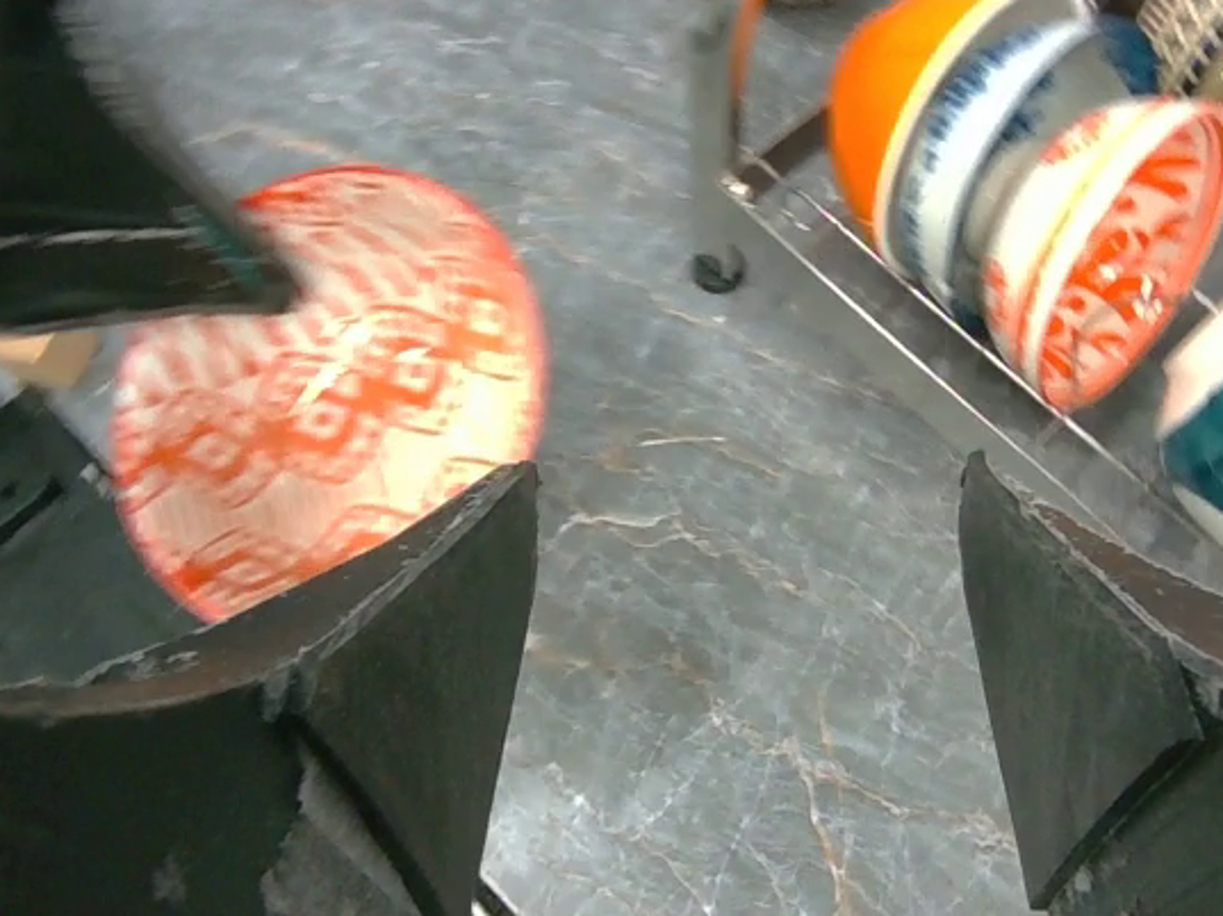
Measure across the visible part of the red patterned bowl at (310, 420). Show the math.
True size ≈ 11.2 cm
Edges: (117, 478), (517, 259)
Size in pixels = sqrt((517 - 117)^2 + (478 - 259)^2) = 456 px
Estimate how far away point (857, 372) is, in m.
0.414
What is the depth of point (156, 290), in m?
0.241
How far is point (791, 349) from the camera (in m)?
0.419
